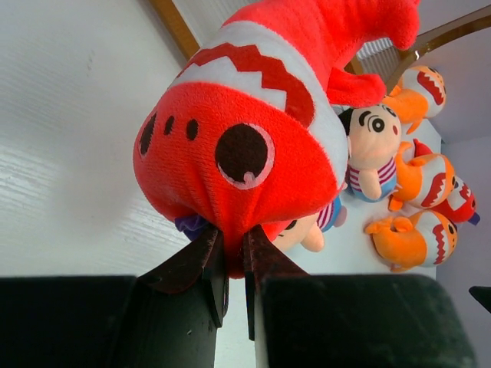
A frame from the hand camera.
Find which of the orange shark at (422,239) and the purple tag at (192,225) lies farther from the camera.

orange shark

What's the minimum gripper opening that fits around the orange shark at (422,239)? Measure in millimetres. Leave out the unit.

93

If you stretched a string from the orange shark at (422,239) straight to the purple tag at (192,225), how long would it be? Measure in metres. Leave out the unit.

0.569

